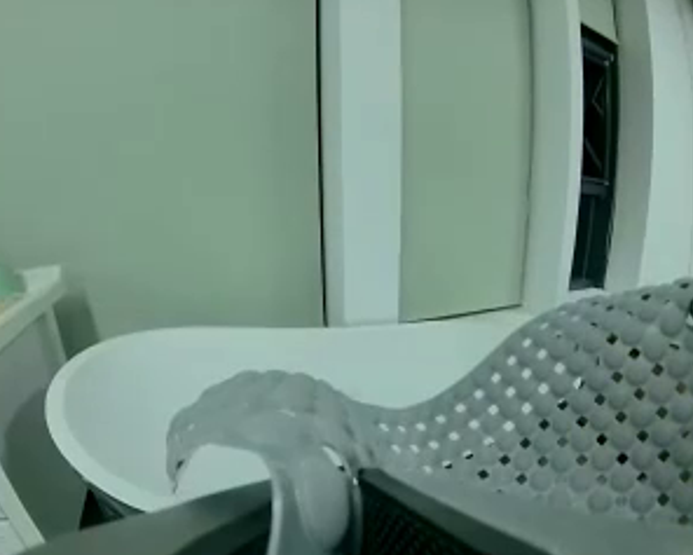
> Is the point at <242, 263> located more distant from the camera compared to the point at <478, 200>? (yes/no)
No
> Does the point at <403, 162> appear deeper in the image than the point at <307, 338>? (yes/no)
Yes
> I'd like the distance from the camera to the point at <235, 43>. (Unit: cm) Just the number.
93.5
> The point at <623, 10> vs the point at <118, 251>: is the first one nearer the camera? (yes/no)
No
